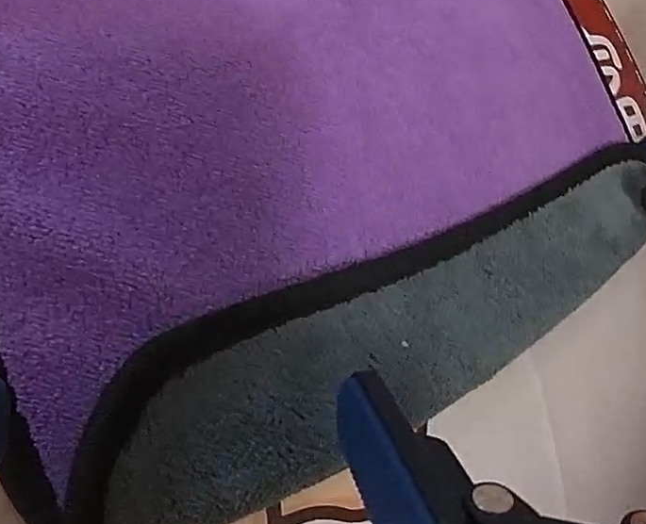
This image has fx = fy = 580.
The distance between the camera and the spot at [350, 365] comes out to 147 millimeters.
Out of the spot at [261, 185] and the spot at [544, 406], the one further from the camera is the spot at [544, 406].
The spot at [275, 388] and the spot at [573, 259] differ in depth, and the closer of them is the spot at [275, 388].
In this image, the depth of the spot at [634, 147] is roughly 252 millimeters.
